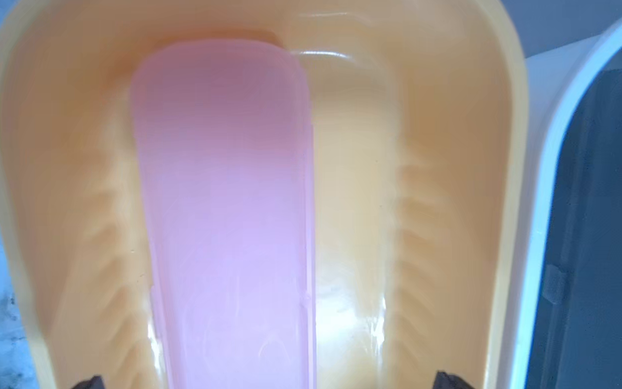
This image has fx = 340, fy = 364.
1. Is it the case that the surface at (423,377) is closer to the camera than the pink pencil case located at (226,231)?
No.
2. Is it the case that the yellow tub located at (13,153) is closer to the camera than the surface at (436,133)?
Yes.
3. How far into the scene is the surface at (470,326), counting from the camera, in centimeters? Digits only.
14.0
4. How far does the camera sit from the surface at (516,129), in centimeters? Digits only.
11.5
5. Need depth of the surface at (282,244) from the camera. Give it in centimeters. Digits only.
15.1
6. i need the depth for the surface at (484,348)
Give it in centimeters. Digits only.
13.4
